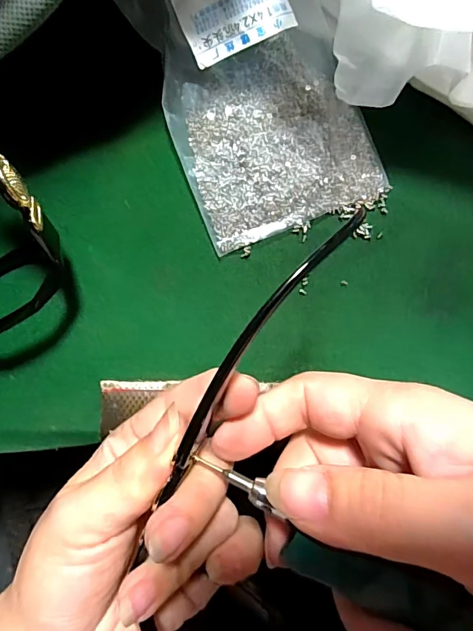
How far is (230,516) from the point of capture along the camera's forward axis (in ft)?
0.54

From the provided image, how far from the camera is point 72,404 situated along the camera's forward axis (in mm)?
226

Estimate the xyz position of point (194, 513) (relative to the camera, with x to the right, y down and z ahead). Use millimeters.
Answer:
(-14, 62, 142)

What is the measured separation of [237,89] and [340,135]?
0.181 ft

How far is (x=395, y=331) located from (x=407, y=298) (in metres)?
0.02

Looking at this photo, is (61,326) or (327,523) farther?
(61,326)

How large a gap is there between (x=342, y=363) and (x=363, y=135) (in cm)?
11.5

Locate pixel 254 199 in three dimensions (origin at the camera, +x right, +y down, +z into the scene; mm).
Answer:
(9, -57, 213)

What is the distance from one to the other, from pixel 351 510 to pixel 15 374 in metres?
0.18

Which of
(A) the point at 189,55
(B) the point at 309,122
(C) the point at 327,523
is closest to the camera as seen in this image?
(C) the point at 327,523

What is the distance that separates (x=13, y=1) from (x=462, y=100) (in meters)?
0.20

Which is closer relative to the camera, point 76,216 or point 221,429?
point 221,429

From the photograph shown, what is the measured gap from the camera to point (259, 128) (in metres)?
0.21

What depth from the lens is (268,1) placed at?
0.18m

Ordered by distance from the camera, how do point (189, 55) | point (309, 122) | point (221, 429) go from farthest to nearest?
point (309, 122) → point (189, 55) → point (221, 429)

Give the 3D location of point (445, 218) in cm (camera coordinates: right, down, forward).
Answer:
(10.7, -5.0, 22.8)

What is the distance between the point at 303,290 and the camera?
0.742 feet

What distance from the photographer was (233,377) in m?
0.14

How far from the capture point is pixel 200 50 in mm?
185

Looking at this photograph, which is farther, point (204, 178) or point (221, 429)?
point (204, 178)

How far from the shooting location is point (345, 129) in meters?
0.21

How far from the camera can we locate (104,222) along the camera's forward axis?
0.22 m
